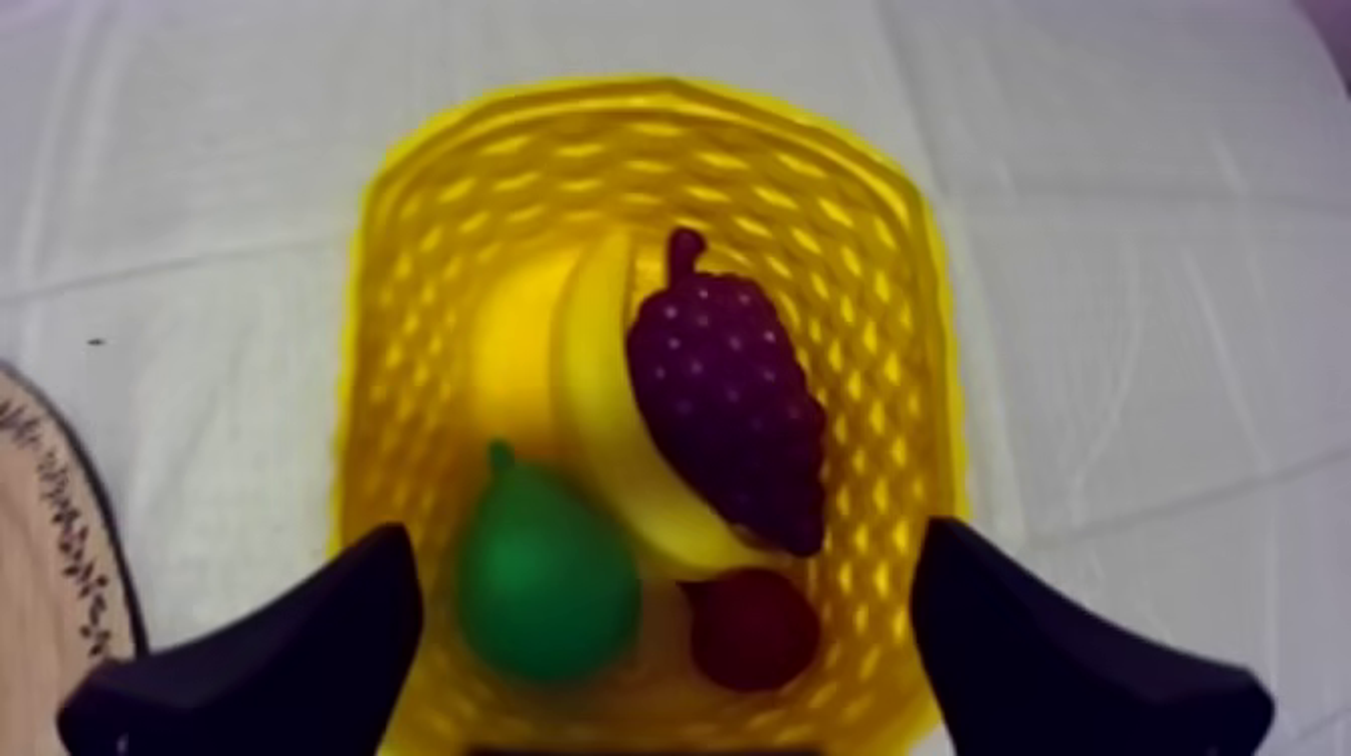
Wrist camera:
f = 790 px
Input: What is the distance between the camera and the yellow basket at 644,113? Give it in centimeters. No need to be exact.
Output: Roughly 25 centimeters.
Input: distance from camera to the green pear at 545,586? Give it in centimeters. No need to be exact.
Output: Roughly 23 centimeters.
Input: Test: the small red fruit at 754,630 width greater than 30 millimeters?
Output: Yes.
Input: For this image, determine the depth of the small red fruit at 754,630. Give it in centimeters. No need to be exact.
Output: Roughly 26 centimeters.
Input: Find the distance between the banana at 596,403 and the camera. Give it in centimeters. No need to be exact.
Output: Roughly 28 centimeters.
